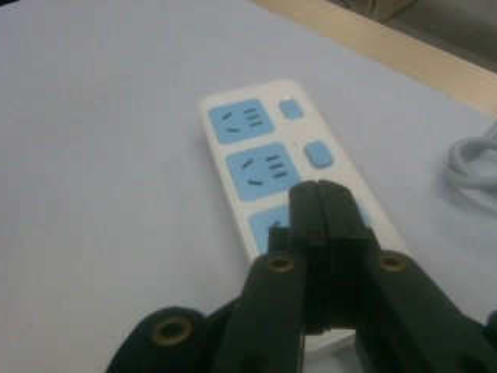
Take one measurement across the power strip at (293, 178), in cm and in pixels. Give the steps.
Real size ≈ 7.0 cm
Endpoints: (229, 201), (348, 160)
Size in pixels = √((348 − 229)² + (201 − 160)²) = 126 px
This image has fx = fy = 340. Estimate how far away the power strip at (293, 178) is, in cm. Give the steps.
Depth = focal length × real size ÷ size in pixels = 340 × 7.0 ÷ 126 = 18.9 cm
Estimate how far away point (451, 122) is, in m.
0.25
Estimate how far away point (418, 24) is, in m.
1.67
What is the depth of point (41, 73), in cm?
28.0
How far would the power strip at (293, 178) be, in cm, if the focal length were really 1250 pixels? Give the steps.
Depth = focal length × real size ÷ size in pixels = 1250 × 7.0 ÷ 126 = 69.4 cm
